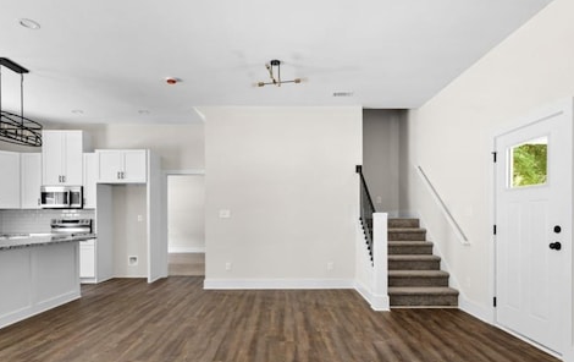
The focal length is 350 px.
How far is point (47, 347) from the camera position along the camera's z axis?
3232 mm

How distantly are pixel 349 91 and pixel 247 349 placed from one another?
3908mm

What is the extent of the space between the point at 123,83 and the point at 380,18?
3596 millimetres

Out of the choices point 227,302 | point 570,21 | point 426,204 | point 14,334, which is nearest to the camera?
point 570,21

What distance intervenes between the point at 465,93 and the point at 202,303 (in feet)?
15.3

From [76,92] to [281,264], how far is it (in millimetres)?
4219

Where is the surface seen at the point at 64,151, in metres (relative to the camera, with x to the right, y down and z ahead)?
(-4.31, -0.56, 6.79)

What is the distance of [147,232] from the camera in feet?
23.3

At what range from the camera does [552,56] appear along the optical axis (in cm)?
326

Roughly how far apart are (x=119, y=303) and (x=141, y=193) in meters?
2.90

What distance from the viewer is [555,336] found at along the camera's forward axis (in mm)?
3072

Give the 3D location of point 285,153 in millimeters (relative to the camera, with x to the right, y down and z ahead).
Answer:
(-37, -467, 6211)

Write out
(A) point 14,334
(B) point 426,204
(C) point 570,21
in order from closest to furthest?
(C) point 570,21 < (A) point 14,334 < (B) point 426,204

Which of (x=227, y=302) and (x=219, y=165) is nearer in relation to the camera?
(x=227, y=302)

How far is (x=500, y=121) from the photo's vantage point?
13.2 ft

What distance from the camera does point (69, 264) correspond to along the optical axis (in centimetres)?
508

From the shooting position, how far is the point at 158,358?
299cm

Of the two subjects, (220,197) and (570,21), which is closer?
(570,21)

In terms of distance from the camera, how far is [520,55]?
3.69 metres

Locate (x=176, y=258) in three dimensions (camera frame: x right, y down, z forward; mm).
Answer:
(-3265, 2304, 10161)

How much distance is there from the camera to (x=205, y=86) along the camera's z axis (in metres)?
5.19

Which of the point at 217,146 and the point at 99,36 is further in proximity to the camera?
the point at 217,146

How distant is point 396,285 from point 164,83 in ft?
14.5
